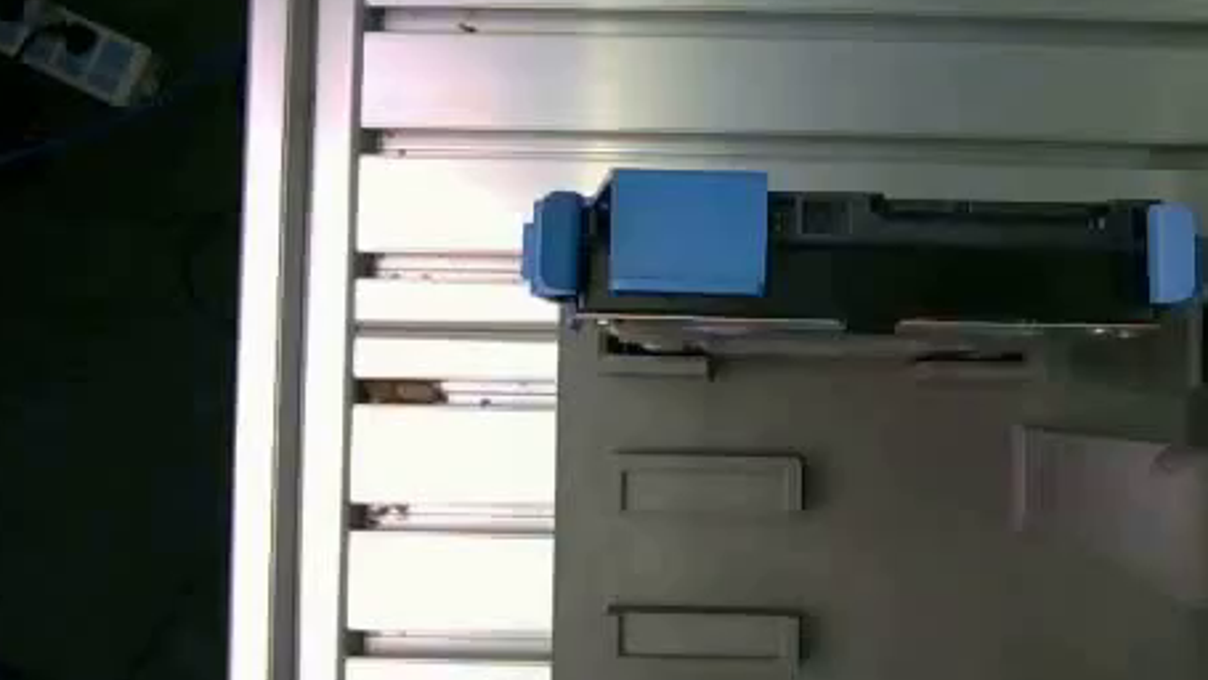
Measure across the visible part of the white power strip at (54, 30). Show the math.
Real size ~ 7.2 cm
Opposite edges: (37, 68), (65, 7)
Size in the image = sqrt((65 - 37)**2 + (68 - 7)**2) = 67 px
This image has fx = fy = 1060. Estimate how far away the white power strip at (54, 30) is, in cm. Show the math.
Distance = focal length * real size / size in the image = 1060 * 7.2 / 67 = 113.9 cm
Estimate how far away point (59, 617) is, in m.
1.127
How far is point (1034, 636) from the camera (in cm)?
31.9
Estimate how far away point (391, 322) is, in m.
0.332
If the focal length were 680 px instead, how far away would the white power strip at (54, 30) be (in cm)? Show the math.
Distance = focal length * real size / size in the image = 680 * 7.2 / 67 = 73.1 cm
